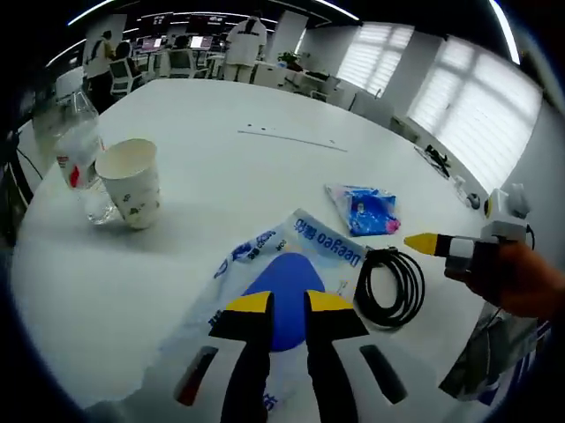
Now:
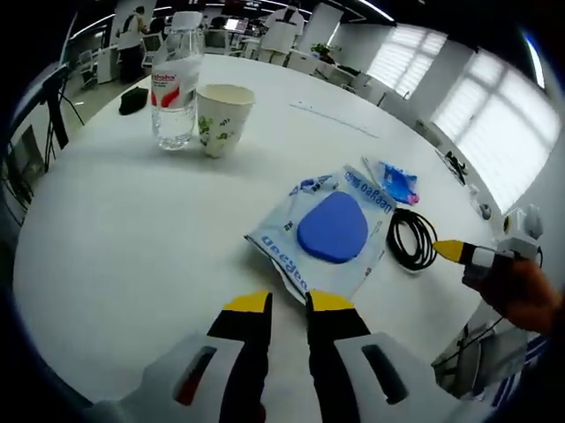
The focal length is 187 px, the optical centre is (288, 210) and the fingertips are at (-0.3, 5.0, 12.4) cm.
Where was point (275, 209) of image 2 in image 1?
[197, 300]
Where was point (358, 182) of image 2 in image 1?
[314, 233]
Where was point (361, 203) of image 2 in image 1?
[317, 261]
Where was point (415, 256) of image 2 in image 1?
[394, 307]
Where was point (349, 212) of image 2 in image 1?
[299, 281]
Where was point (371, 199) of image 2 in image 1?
[331, 252]
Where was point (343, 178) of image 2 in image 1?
[293, 230]
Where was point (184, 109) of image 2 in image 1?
[92, 185]
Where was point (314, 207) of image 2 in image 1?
[252, 282]
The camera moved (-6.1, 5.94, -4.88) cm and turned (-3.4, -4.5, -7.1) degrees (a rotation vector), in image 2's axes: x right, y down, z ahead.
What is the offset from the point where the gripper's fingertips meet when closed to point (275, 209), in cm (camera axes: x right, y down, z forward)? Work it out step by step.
Match in image 1: (197, 300)
Lens distortion: too large to triangulate
Depth ≈ 19.0 cm
Right of the camera = (x - centre x) · depth / focal length = (275 - 288) · 19.0 / 187 = -1.3 cm
Down from the camera = (y - centre y) · depth / focal length = (209 - 210) · 19.0 / 187 = -0.1 cm
Offset = (right, down, depth) - fingertips = (-1.3, -0.1, 19.0) - (-0.3, 5.0, 12.4) = (-1.0, -5.1, 6.6) cm
Between the fingers? no
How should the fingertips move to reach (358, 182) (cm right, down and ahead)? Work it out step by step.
Match in image 1: (314, 233)
Lens distortion: small
With the camera's turn undone = (314, 233) rotated by (3.4, 4.5, 7.1) degrees = (327, 226)
Disparity in y = 226 - 182 = 44 px
Pixels from centre = 226 - 210 = 16 px
Depth = (focal length · move down - pixels from centre · move ahead) / disparity = (187 · 5.94 - 16 · (-4.88)) / 44 = (1110.78 - (-78.08)) / 44 = 1188.86 / 44 = 27.0 cm
Right of the camera ≈ 10.8 cm
Down from the camera ≈ -4.2 cm
Offset = (right, down, depth) - fingertips = (10.8, -4.2, 27.0) - (-0.3, 5.0, 12.4) = (11.1, -9.2, 14.6) cm
Between the fingers? no
